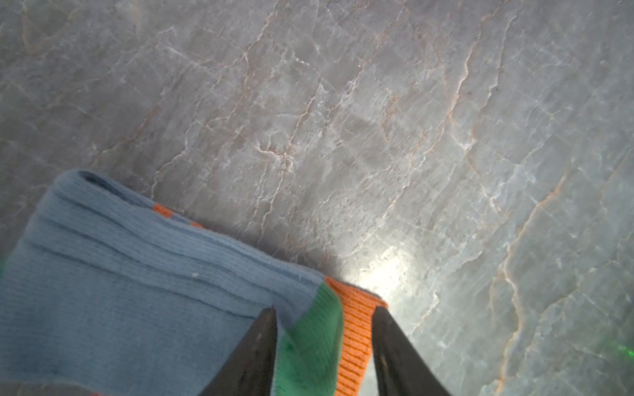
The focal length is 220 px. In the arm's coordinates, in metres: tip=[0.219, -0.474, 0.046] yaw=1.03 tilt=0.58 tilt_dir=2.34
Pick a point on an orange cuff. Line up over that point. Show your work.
Orange cuff: pixel (357, 329)
Spot straight below the gripper: (316, 312)
Offset right in the picture ≈ 0.020 m
Offset up in the picture ≈ -0.010 m
Picture right, in the arm's axes = (cos(yaw), sin(yaw)) = (cos(1.03), sin(1.03)) = (0.515, 0.857)
Picture up, in the arm's axes = (-sin(yaw), cos(yaw)) = (-0.857, 0.515)
Move = offset right * picture right + offset up * picture up = 0.020 * (0.515, 0.857) + (-0.010) * (-0.857, 0.515) = (0.019, 0.012) m
Target = tip + move = (0.219, -0.474) + (0.019, 0.012) = (0.238, -0.462) m
Length of the move = sqrt(0.019^2 + 0.012^2) = 0.022 m
Already lined up (within 0.02 m)? 0.022 >= 0.02, so no
